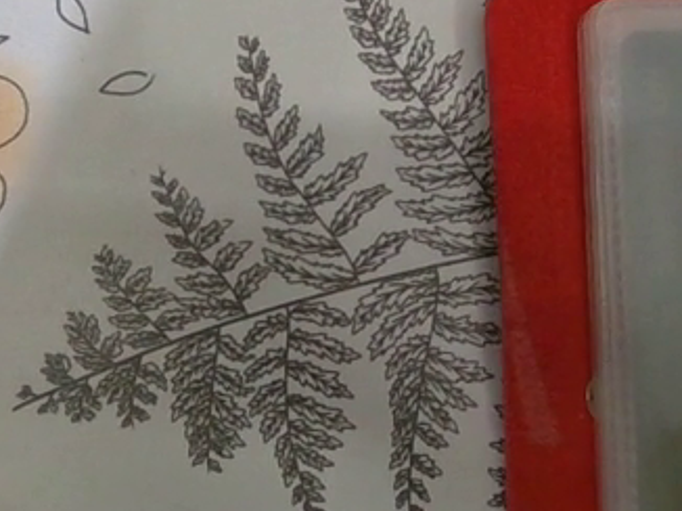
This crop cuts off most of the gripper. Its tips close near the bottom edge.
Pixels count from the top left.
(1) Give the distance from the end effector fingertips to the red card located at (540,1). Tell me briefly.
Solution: About 7.0 centimeters from the red card located at (540,1).
